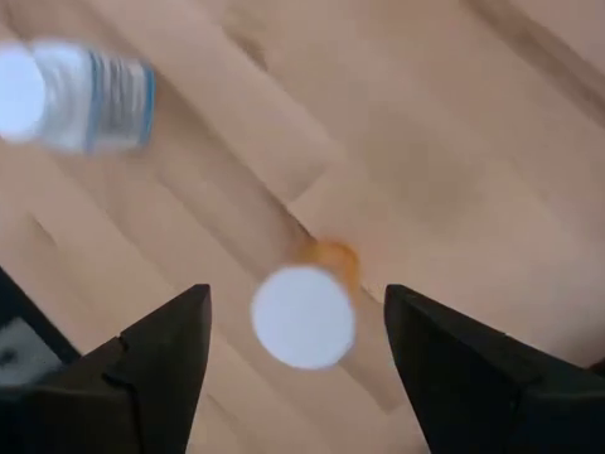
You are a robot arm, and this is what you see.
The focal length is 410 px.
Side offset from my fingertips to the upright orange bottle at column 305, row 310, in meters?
Right by 0.007 m
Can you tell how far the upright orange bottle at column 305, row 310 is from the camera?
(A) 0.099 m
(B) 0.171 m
(B)
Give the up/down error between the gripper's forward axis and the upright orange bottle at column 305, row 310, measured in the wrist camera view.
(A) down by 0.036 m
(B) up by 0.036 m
(A)
